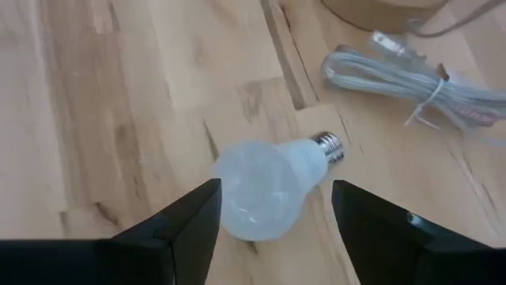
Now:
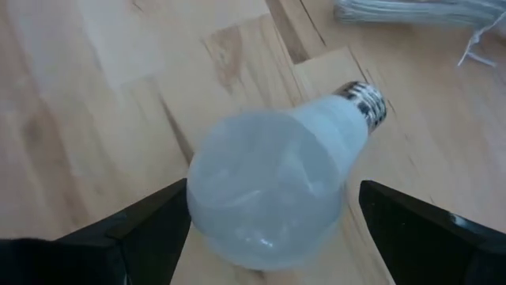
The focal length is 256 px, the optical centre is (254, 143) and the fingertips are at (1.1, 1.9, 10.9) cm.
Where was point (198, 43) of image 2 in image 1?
[233, 90]
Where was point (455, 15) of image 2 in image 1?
[403, 92]
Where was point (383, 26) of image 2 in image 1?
[359, 92]
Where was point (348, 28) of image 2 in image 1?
[335, 90]
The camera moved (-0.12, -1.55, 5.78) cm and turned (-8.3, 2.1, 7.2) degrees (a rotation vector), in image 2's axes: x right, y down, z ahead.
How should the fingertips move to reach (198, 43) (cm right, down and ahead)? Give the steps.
In image 1: (233, 90)
Lens distortion: small, but the parallax is too slight for a reliable depth
Depth by eye ≈ 12.6 cm
Right of the camera = (x - centre x) · depth / focal length = (198 - 254) · 12.6 / 256 = -2.8 cm
Down from the camera = (y - centre y) · depth / focal length = (43 - 143) · 12.6 / 256 = -4.9 cm
Offset = (right, down, depth) - fingertips = (-2.8, -4.9, 12.6) - (1.1, 1.9, 10.9) = (-3.9, -6.8, 1.7) cm
Between the fingers? no
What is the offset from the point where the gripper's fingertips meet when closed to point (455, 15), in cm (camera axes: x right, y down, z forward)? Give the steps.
In image 1: (403, 92)
Lens distortion: small
Without the rotation = (403, 92) rotated by (8.3, -2.1, -7.2) degrees = (387, 35)
Disparity in x = 387 - 455 = -68 px
Pixels from centre = 387 - 254 = 133 px
Depth = (focal length · move right - pixels from centre · move ahead) / disparity = (256 · (-0.12) - 133 · 5.78) / (-68) = (-30.72 - 768.74) / (-68) = -799.46 / (-68) = 11.8 cm
Right of the camera ≈ 9.4 cm
Down from the camera ≈ -6.0 cm
Offset = (right, down, depth) - fingertips = (9.4, -6.0, 11.8) - (1.1, 1.9, 10.9) = (8.3, -7.9, 0.9) cm
Between the fingers? no
